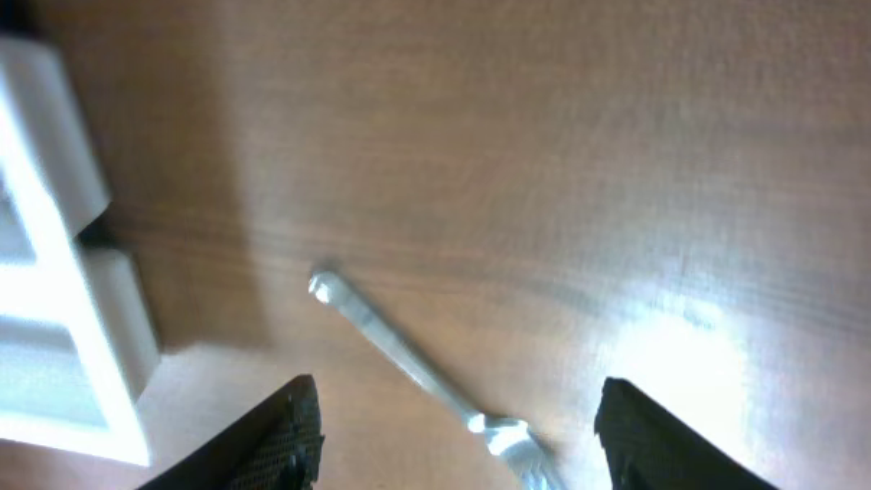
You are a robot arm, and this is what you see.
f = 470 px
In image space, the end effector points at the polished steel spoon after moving down.
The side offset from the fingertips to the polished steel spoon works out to 3 cm to the right.
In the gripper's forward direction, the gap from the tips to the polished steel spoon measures 11 cm.
